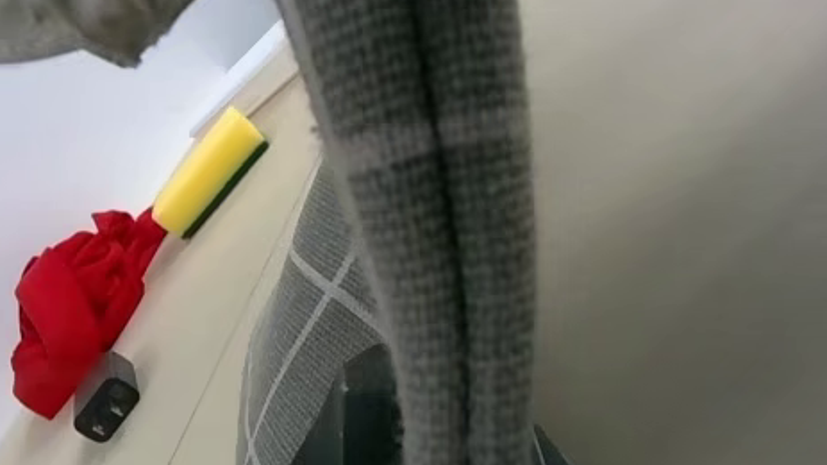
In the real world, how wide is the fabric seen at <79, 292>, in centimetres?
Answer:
8.2 cm
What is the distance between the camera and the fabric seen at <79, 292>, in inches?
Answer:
20.5 in
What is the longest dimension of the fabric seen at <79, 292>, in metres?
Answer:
0.175 m
